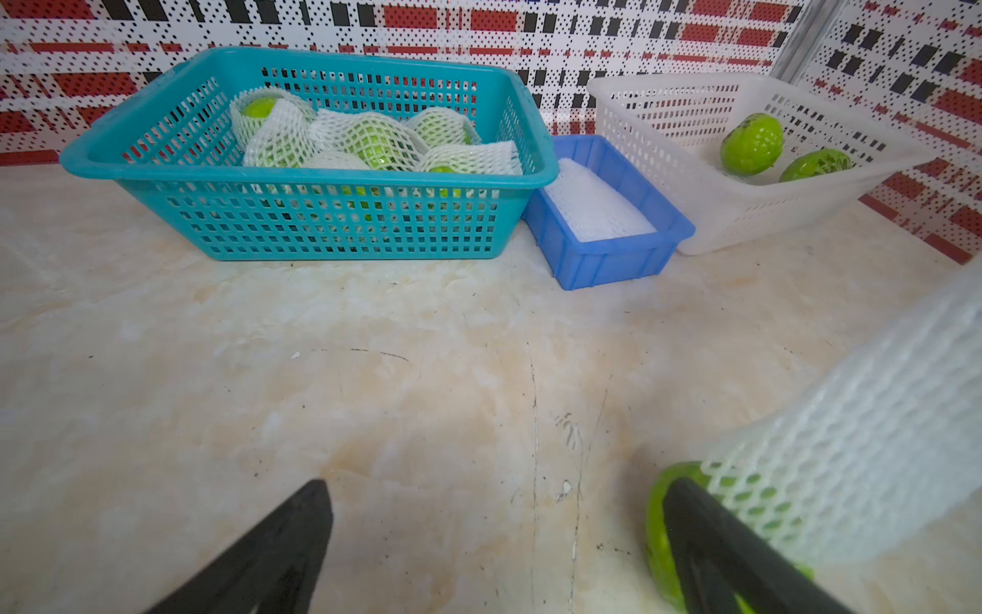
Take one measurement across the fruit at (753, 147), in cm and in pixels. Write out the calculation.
Actual size ≈ 7.1 cm
Opposite edges: (736, 128), (771, 166)
Size in pixels = √((771 − 736)² + (166 − 128)²) = 52 px
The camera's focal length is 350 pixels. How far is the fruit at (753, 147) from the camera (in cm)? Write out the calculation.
Distance from the camera = focal length × actual size / size in pixels = 350 × 7.1 / 52 = 47.8 cm
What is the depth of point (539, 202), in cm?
35.3
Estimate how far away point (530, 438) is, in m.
0.246
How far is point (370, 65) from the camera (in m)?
0.410
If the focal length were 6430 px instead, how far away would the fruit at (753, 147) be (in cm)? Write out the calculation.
Distance from the camera = focal length × actual size / size in pixels = 6430 × 7.1 / 52 = 877.9 cm
